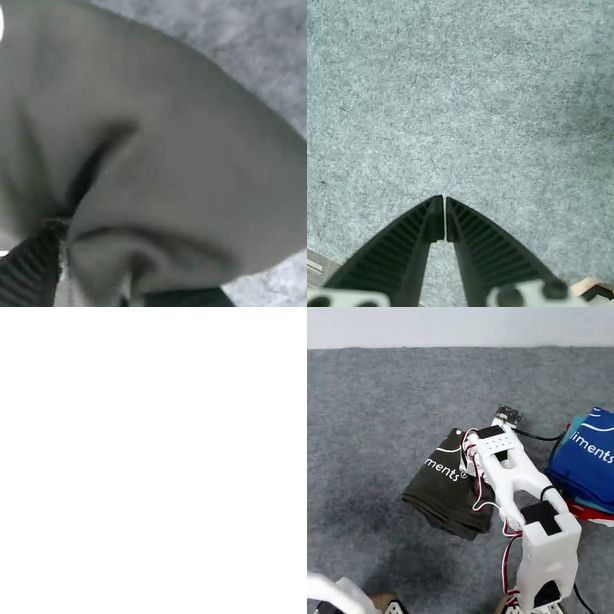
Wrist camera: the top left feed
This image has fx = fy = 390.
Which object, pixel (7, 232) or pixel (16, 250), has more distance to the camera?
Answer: pixel (7, 232)
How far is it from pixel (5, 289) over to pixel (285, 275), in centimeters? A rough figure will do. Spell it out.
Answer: nine centimetres
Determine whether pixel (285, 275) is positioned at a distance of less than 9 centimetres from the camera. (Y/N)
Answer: N
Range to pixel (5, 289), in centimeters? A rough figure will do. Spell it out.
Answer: nine centimetres
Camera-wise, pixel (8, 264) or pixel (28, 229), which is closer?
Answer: pixel (8, 264)
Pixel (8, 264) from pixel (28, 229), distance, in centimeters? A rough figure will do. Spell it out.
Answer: three centimetres
